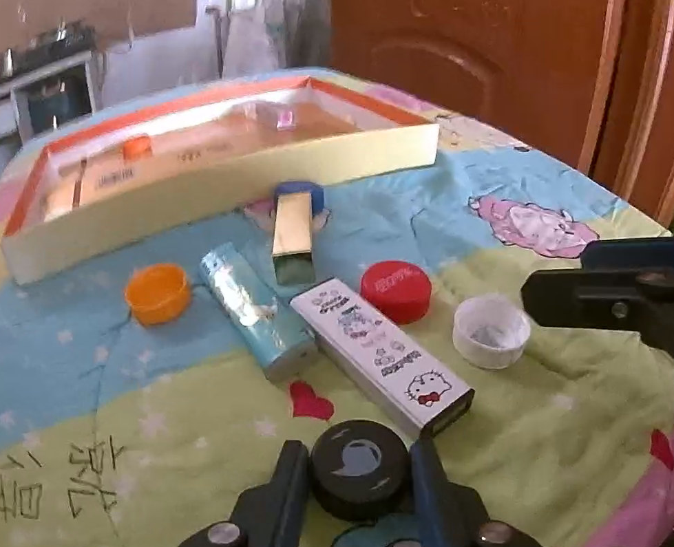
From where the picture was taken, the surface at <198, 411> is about 13.7 centimetres away.
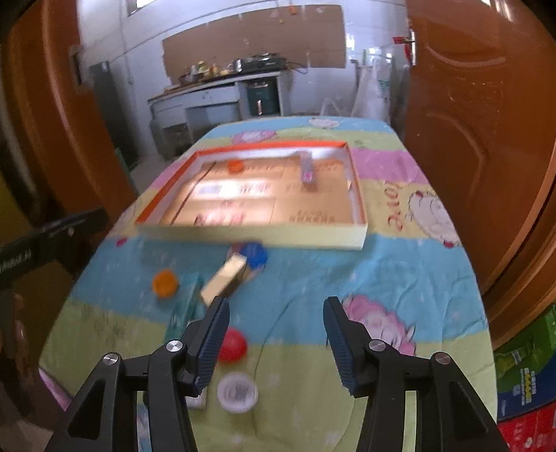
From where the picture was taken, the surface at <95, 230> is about 13.6 centimetres away.
